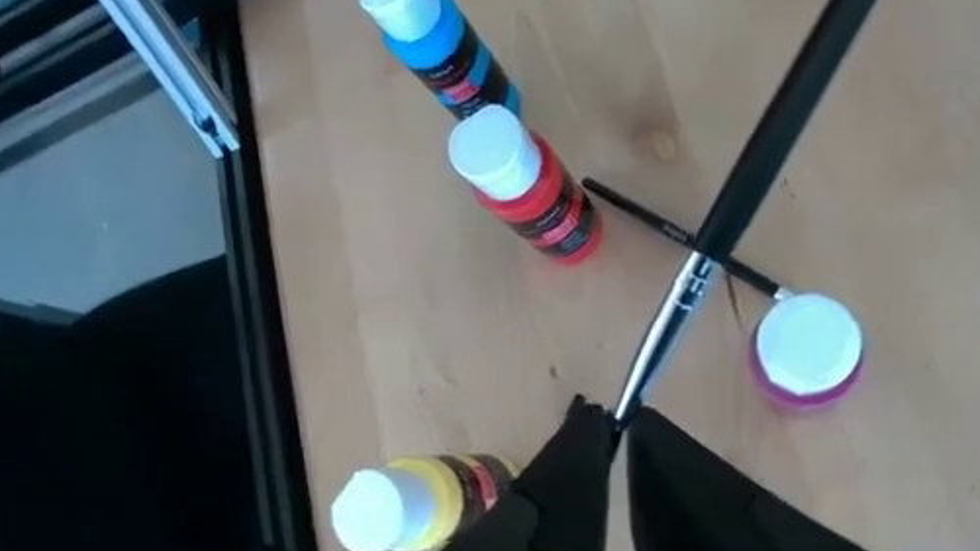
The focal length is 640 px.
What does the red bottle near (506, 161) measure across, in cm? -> 3.1 centimeters
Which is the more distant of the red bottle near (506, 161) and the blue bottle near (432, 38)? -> the blue bottle
